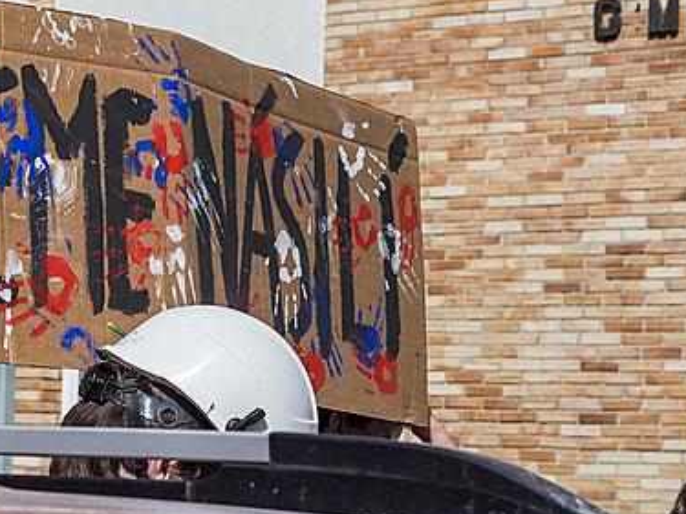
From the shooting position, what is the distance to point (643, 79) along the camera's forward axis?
1351cm

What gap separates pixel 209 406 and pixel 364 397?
3.61 m

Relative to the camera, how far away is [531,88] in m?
13.9

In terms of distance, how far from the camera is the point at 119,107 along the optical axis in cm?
661

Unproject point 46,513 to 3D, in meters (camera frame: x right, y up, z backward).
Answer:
(-0.18, -0.16, -1.49)

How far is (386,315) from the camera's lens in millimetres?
7716

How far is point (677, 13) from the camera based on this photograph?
44.0ft

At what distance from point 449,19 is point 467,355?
194 cm

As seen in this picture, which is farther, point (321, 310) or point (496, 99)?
point (496, 99)

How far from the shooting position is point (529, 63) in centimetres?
1390

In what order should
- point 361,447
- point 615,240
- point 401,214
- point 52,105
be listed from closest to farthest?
point 361,447 < point 52,105 < point 401,214 < point 615,240

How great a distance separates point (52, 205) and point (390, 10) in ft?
27.0

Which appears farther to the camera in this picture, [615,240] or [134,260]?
[615,240]

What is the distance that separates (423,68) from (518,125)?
0.72 meters

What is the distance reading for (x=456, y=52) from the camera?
14158 millimetres

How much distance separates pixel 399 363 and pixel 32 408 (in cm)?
870

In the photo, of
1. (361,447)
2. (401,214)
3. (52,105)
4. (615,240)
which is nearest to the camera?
(361,447)

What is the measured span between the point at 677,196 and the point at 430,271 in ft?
5.14

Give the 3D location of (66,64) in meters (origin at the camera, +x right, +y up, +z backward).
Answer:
(-0.74, 0.51, -6.52)

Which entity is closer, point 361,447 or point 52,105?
point 361,447

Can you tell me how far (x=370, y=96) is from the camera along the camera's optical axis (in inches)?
569

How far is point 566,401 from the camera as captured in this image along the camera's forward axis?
1356cm

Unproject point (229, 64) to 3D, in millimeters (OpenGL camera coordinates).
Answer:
(-331, 561, -7167)
